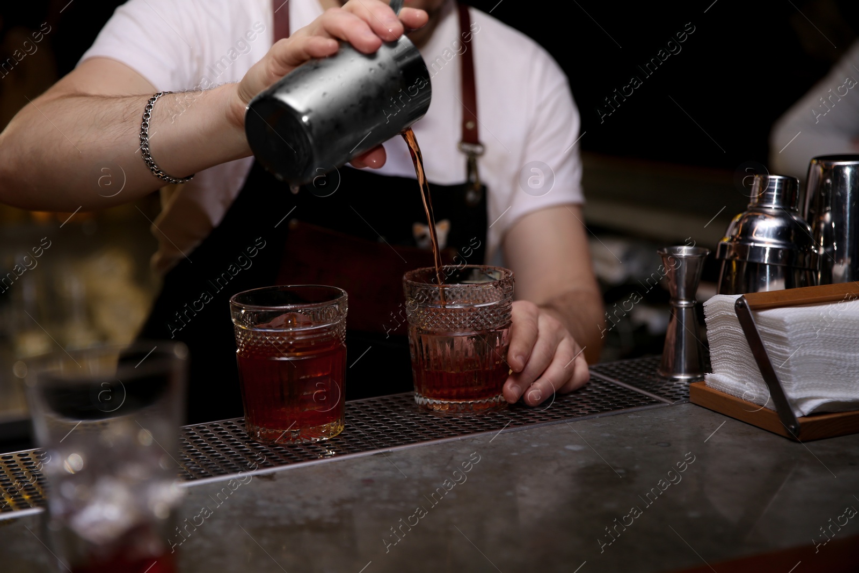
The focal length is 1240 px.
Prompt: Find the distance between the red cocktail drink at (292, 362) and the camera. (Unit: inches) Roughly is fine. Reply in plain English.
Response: The red cocktail drink at (292, 362) appears at a camera distance of 32 inches.

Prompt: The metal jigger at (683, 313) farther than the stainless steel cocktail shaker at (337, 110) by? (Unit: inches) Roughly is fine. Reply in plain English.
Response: The offset in depth of the metal jigger at (683, 313) relative to the stainless steel cocktail shaker at (337, 110) is 7 inches.

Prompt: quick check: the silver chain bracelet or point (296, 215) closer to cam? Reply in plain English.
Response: Of the silver chain bracelet and point (296, 215), the shallower in depth is the silver chain bracelet.

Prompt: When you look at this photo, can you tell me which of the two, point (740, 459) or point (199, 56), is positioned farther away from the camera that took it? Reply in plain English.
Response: Between point (740, 459) and point (199, 56), the more distant from the lens is point (199, 56).

